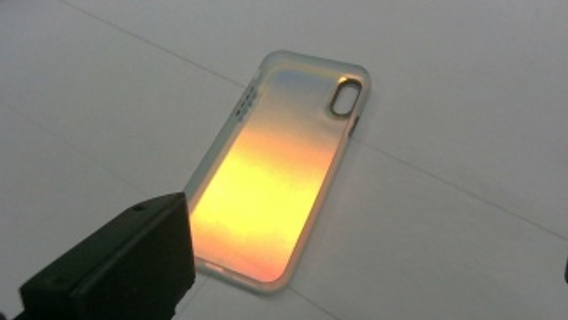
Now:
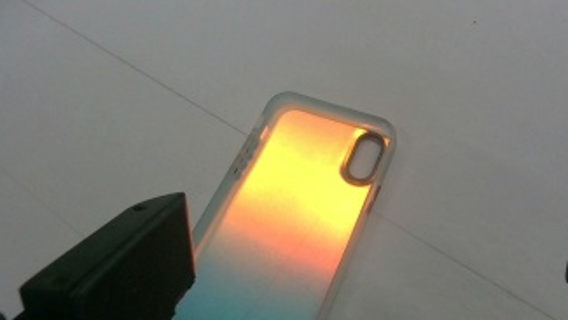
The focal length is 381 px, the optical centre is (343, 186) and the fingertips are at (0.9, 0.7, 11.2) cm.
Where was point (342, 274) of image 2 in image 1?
[329, 185]
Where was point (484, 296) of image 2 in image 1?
[447, 195]
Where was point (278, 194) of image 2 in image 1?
[274, 130]
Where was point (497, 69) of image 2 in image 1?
[454, 28]
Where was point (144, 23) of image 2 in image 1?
[154, 7]
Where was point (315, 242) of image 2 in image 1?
[305, 162]
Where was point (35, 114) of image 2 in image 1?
[63, 81]
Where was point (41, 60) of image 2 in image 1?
[65, 39]
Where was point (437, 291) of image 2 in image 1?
[408, 193]
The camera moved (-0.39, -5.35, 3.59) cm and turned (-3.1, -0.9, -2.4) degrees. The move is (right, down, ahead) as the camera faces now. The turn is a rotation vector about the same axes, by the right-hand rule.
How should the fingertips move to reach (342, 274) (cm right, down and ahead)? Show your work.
Same point in image 1: (329, 185)
Lens distortion: small
Corrected for the turn = (329, 185) rotated by (3.1, 0.9, 2.4) degrees = (335, 164)
Shift in y = 164 - 274 = -110 px
Pixels from centre = 164 - 186 = -22 px
Depth = (focal length * move down - pixels from centre * move ahead) / shift = (381 * (-5.35) - (-22) * 3.59) / (-110) = (-2038.35 - (-78.98)) / (-110) = -1959.37 / (-110) = 17.8 cm
Right of the camera = (x - centre x) * depth / focal length = (342 - 343) * 17.8 / 381 = 0.0 cm
Down from the camera = (y - centre y) * depth / focal length = (274 - 186) * 17.8 / 381 = 4.1 cm
From the fingertips = (right, down, depth) - fingertips = (0.0, 4.1, 17.8) - (0.9, 0.7, 11.2) = (-0.9, 3.4, 6.6) cm
Between the fingers? no
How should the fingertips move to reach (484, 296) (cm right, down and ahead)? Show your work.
Same point in image 1: (447, 195)
Lens distortion: small
Corrected for the turn = (447, 195) rotated by (3.1, 0.9, 2.4) degrees = (453, 179)
Shift in y = 179 - 296 = -117 px
Pixels from centre = 179 - 186 = -7 px
Depth = (focal length * move down - pixels from centre * move ahead) / shift = (381 * (-5.35) - (-7) * 3.59) / (-117) = (-2038.35 - (-25.13)) / (-117) = -2013.22 / (-117) = 17.2 cm
Right of the camera = (x - centre x) * depth / focal length = (484 - 343) * 17.2 / 381 = 6.4 cm
Down from the camera = (y - centre y) * depth / focal length = (296 - 186) * 17.2 / 381 = 5.0 cm
From the fingertips = (right, down, depth) - fingertips = (6.4, 5.0, 17.2) - (0.9, 0.7, 11.2) = (5.5, 4.3, 6.0) cm
Between the fingers? no
